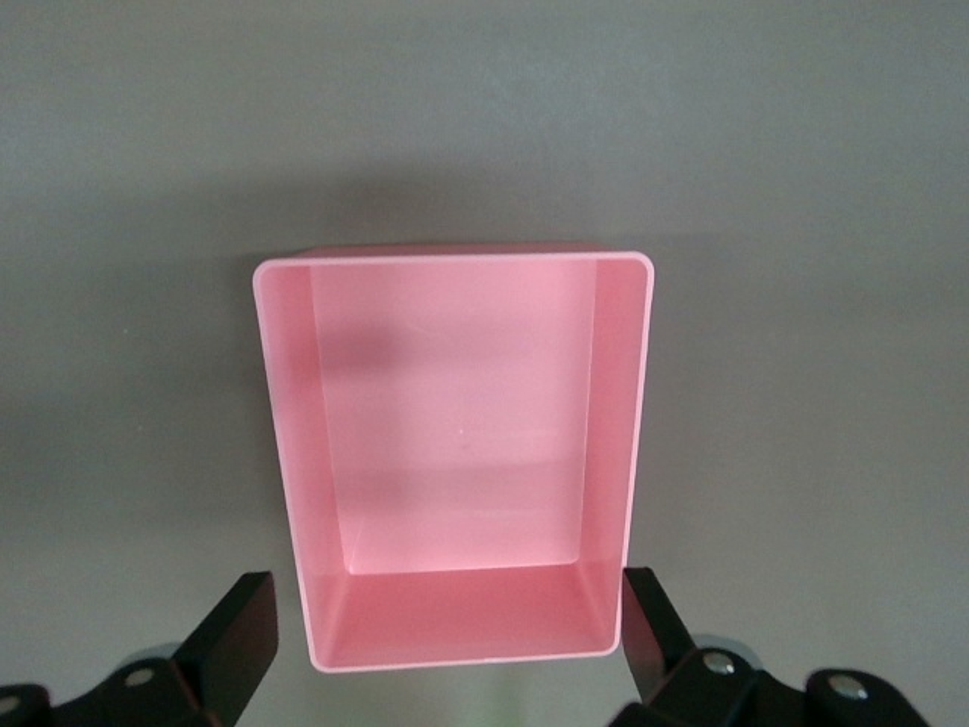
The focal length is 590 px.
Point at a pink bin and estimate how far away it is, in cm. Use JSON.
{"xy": [456, 385], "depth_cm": 48.3}
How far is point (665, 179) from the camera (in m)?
0.436
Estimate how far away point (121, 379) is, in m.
0.461
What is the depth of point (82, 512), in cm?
50.0
